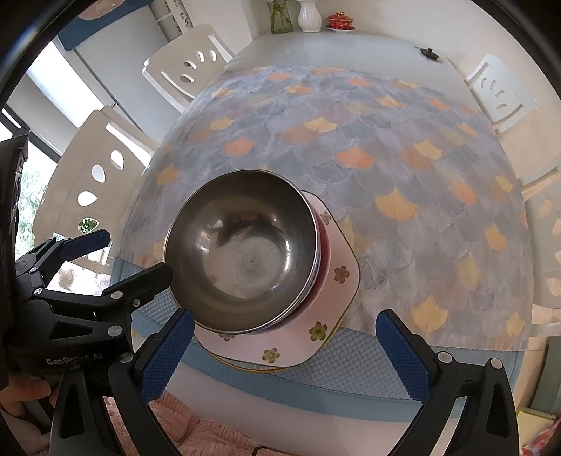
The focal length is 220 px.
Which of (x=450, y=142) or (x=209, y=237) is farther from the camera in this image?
(x=450, y=142)

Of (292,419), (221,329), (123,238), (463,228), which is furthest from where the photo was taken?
(123,238)

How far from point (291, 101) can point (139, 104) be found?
0.828 metres

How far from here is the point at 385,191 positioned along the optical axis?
0.842 ft

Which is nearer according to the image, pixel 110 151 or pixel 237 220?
pixel 237 220

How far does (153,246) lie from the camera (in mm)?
290

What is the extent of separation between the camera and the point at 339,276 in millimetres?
197

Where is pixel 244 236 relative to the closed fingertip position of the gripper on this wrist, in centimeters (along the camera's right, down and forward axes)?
(-3.2, -4.7, 4.8)

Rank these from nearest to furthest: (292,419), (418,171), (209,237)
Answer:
1. (209,237)
2. (292,419)
3. (418,171)

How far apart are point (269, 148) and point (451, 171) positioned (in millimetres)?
295

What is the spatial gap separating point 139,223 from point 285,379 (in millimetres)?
326

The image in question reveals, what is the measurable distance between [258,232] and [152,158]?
0.356 m

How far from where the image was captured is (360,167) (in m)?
0.273

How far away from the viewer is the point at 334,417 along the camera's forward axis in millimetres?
188

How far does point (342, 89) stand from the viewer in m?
0.338

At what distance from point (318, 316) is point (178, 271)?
0.417ft

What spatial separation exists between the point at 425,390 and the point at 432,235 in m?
0.235

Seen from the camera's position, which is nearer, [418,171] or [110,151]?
[418,171]

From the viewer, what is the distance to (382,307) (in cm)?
21.7

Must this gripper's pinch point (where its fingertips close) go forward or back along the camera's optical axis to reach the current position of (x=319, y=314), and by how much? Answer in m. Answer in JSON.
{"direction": "forward", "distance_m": 0.062}

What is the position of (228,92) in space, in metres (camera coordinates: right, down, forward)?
(-0.122, -0.356, 0.390)

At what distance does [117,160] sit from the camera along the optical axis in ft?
1.191

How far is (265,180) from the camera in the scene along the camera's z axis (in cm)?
14.6

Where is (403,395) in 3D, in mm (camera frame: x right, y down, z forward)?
(143, 173, 179)

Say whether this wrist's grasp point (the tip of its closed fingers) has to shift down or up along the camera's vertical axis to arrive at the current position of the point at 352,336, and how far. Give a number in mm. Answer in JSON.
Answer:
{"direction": "down", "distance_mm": 60}

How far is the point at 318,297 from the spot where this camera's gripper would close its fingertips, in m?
0.076

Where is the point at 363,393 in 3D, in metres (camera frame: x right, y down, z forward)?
(0.091, 0.163, 0.191)
